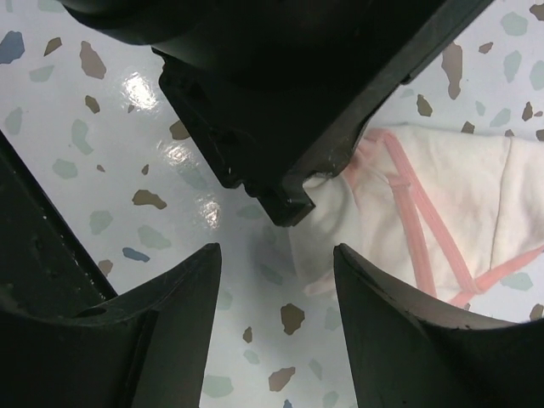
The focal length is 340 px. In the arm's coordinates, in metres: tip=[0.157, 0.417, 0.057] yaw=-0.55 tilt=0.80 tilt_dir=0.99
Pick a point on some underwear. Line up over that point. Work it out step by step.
Underwear: at (440, 207)
Going straight down, the gripper lands at: (274, 233)
Error right in the image ≈ 0.097 m
Error up in the image ≈ 0.015 m
Image right, in the arm's axes = (cos(yaw), sin(yaw)) = (cos(-0.55), sin(-0.55)) = (0.853, -0.523)
Image up, in the arm's axes = (-sin(yaw), cos(yaw)) = (0.523, 0.853)
Move = error right × image right + error up × image up = 0.097 × (0.853, -0.523) + 0.015 × (0.523, 0.853) = (0.091, -0.038) m
Goal = tip + move = (0.157, 0.417) + (0.091, -0.038) = (0.248, 0.379) m
Length of the move = √(0.091² + (-0.038)²) = 0.099 m
Already lined up (within 0.02 m)? 0.099 ≥ 0.02, so no
